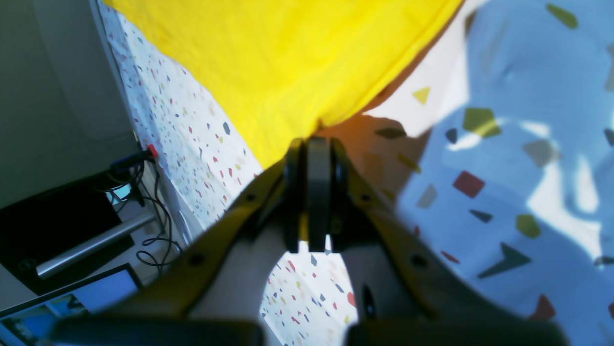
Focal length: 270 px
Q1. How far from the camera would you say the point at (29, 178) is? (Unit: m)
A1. 0.628

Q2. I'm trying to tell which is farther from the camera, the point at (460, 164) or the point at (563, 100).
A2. point at (460, 164)

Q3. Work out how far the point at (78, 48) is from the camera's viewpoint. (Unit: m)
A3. 0.560

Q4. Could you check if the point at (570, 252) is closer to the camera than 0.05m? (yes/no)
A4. no

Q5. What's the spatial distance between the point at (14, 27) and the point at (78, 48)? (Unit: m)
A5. 0.093

